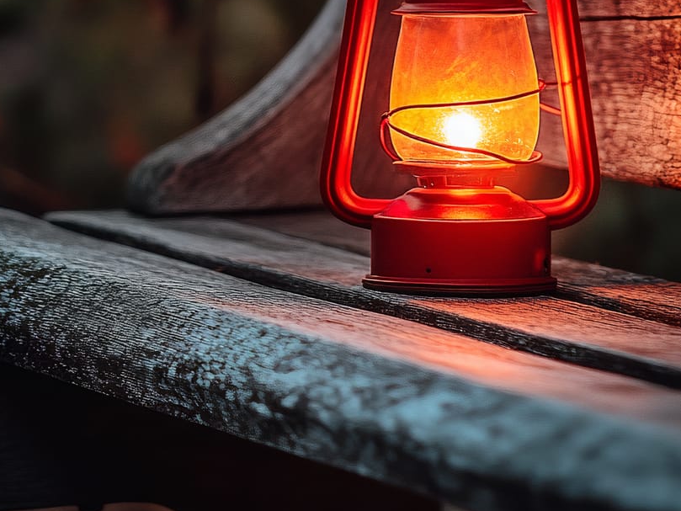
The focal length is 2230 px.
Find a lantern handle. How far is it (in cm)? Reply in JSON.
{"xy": [566, 76], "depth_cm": 127.6}
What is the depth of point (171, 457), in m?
1.396
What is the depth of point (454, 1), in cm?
128.1
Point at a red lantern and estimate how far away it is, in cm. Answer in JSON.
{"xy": [460, 93], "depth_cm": 128.5}
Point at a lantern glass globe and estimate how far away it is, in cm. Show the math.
Pixel: (463, 89)
Edge pixels: (452, 162), (476, 15)
Size in pixels = √((476 − 452)² + (162 − 15)²) = 149 px
True size ≈ 8.7 cm
Distance = focal length × true size ÷ size in pixels = 2230 × 8.7 ÷ 149 = 130.2 cm
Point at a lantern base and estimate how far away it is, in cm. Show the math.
Pixel: (460, 245)
Edge pixels: (374, 242), (548, 245)
Size in pixels = √((548 − 374)² + (245 − 242)²) = 174 px
True size ≈ 10.0 cm
Distance = focal length × true size ÷ size in pixels = 2230 × 10.0 ÷ 174 = 128.2 cm
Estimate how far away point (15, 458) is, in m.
1.363
